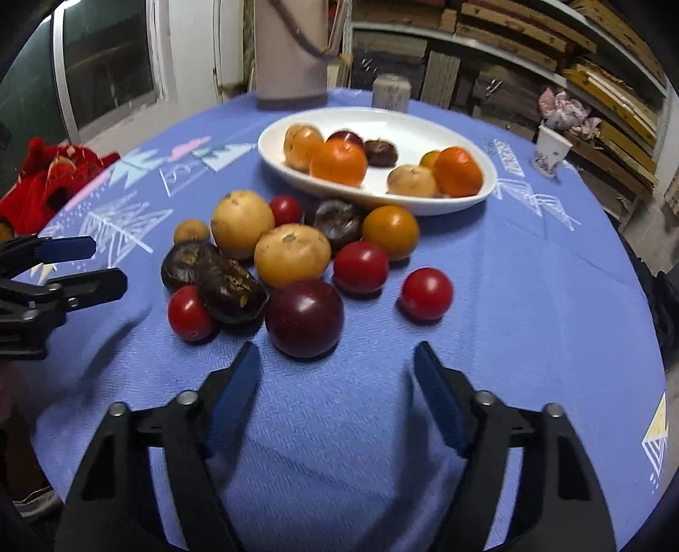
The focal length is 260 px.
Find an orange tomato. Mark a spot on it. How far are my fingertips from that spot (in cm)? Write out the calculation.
Where the fingertips would meet: pixel (337, 351), depth ≈ 12.9 cm
Orange tomato: pixel (391, 232), depth ≈ 15.6 cm
Forward = object depth - fingertip depth = 15.6 - 12.9 = 2.7 cm
Right of the fingertips ≈ 3.3 cm
Down from the fingertips ≈ -6.6 cm
Distance = √(forward² + right² + down²) = √(2.7² + 3.3² + (-6.6)²) = 7.9 cm
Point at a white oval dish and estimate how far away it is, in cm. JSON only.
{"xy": [407, 123], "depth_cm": 31.8}
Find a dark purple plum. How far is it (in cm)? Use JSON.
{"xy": [305, 317], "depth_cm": 11.6}
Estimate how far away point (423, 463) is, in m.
0.097
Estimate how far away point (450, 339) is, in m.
0.142
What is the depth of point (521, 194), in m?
0.267
